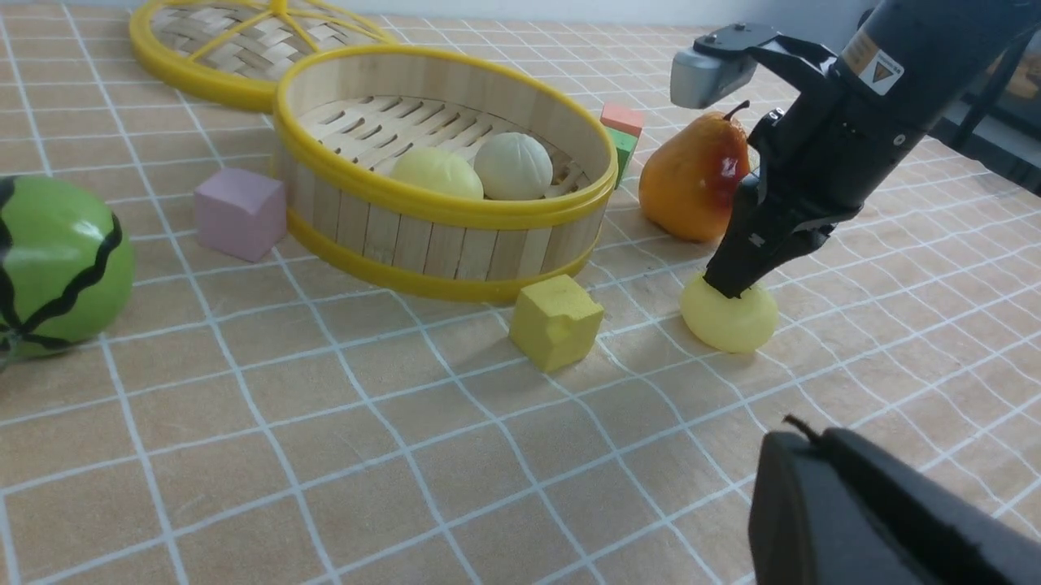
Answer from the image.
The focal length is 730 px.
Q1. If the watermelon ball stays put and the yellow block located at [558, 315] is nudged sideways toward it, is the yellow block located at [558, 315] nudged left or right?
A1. left

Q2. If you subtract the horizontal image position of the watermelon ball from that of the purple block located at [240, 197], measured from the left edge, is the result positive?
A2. yes

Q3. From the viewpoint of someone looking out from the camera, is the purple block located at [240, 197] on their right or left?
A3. left

